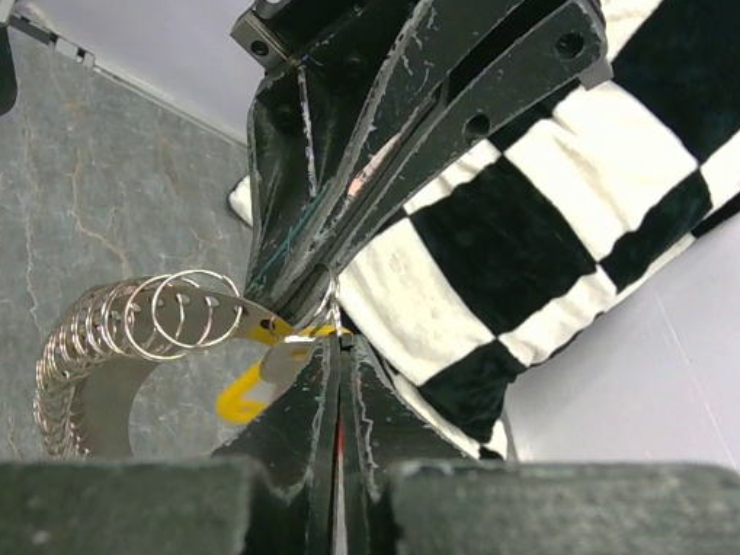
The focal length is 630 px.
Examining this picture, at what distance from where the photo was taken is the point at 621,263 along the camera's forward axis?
69.3 centimetres

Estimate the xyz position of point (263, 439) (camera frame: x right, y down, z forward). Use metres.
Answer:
(-0.014, 0.022, 0.084)

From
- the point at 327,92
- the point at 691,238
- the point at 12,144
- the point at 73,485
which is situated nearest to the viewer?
the point at 73,485

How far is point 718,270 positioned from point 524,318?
27.5 centimetres

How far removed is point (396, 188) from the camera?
173 millimetres

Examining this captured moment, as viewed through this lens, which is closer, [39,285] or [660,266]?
[39,285]

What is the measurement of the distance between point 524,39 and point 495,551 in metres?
0.161

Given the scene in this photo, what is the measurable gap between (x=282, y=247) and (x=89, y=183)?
45.5cm

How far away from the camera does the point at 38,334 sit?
45.3 centimetres

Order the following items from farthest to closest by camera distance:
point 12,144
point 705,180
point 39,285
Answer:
1. point 705,180
2. point 12,144
3. point 39,285

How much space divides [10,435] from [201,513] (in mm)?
448

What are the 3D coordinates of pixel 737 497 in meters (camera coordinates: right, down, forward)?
(0.019, 0.011, 0.033)

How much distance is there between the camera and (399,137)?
0.170m

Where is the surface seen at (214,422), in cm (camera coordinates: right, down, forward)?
(-13.2, 12.2, 52.6)

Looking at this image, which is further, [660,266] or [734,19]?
[660,266]

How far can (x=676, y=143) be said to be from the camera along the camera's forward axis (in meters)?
0.641

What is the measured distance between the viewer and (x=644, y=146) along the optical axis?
0.636 metres

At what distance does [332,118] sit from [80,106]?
0.499 meters

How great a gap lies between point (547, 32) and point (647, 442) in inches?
27.59

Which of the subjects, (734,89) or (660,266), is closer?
(734,89)

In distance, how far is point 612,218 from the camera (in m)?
0.654

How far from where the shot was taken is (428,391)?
704 mm

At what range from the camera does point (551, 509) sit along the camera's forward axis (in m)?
0.032
